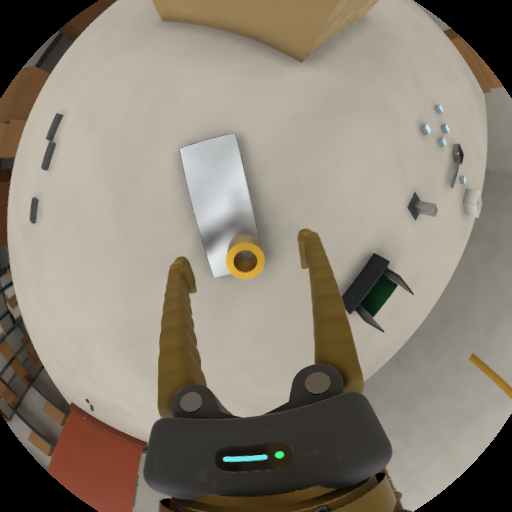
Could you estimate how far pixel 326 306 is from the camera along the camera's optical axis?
90mm

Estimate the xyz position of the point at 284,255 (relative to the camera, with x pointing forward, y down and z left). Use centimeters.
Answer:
(31.4, -0.1, -5.0)

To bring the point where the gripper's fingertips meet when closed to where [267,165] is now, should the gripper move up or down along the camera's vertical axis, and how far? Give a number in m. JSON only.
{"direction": "up", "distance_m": 0.144}

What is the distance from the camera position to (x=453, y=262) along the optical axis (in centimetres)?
38.3

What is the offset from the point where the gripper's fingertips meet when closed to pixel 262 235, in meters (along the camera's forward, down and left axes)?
(0.066, -0.035, -0.026)

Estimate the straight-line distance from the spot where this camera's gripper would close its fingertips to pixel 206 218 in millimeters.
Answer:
89

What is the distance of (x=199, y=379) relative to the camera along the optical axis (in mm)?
73

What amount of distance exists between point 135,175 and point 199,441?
344 millimetres

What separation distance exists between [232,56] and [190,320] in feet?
1.351

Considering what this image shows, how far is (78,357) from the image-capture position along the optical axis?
0.393m

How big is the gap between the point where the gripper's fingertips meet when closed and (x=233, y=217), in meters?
0.071

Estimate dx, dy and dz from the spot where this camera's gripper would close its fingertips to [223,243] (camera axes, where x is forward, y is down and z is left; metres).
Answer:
(0.046, -0.020, 0.036)

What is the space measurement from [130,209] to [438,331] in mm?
3043

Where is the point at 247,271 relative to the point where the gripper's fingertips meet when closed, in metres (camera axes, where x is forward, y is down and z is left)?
(0.014, 0.020, -0.003)

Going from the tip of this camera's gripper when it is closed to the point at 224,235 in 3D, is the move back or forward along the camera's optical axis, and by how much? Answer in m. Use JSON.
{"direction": "forward", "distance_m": 0.042}

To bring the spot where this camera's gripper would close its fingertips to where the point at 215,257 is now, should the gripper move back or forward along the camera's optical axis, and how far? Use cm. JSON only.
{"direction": "forward", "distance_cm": 5.3}

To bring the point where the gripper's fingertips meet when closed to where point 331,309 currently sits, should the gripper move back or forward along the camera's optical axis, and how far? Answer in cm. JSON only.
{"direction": "back", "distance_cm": 14.6}

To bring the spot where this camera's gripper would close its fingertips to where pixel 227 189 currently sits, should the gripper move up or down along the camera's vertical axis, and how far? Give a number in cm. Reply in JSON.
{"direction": "up", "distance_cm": 9.9}

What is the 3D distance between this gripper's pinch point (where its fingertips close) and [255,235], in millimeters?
58

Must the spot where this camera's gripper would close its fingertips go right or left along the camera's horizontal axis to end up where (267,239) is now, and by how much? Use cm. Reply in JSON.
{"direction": "right", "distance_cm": 3.4}
